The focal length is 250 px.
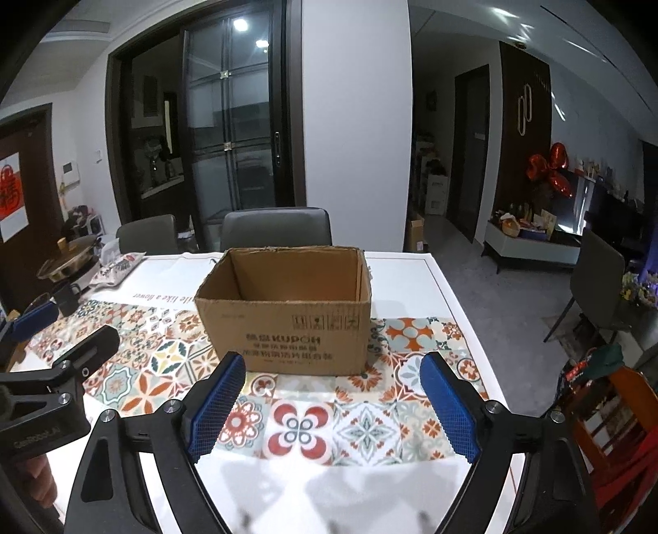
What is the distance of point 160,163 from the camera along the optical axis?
2391 millimetres

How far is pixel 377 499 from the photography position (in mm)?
215

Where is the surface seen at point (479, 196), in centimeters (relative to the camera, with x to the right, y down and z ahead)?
(162.2, -95.7, 234.8)

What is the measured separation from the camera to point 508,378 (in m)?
1.09

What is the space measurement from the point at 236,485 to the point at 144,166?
10.563 feet

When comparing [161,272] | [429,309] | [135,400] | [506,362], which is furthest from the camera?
[506,362]

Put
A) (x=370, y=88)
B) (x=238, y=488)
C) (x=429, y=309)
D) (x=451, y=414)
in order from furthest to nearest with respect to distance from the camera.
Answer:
(x=370, y=88) → (x=429, y=309) → (x=238, y=488) → (x=451, y=414)

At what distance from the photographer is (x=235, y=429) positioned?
0.29 metres

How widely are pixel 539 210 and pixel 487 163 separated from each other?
0.74 meters

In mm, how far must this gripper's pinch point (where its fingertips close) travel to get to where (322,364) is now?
247

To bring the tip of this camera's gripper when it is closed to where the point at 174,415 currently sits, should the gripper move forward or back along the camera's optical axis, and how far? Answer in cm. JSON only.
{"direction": "back", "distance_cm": 6.6}

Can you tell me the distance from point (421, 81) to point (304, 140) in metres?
3.07

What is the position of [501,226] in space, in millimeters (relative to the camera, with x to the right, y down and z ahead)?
(1522, -506, 1877)

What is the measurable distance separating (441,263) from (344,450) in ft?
7.18

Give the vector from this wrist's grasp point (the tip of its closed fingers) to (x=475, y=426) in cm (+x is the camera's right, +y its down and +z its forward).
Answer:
(4.5, 1.0, -6.7)

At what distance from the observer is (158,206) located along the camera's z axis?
1.92 metres

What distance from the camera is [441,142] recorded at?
2.99 meters

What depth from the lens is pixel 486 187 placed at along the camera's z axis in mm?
2183

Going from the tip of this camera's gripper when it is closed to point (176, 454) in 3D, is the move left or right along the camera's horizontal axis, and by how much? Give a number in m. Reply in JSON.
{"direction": "left", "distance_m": 0.045}

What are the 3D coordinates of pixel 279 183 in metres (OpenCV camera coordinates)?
(-0.329, -0.612, 1.456)

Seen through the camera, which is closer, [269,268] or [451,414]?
[451,414]

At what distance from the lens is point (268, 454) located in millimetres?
268

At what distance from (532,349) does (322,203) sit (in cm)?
164.4

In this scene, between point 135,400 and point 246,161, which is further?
point 246,161

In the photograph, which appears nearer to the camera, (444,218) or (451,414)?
(451,414)

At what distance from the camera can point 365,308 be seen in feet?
0.98

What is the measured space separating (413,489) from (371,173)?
1.41 meters
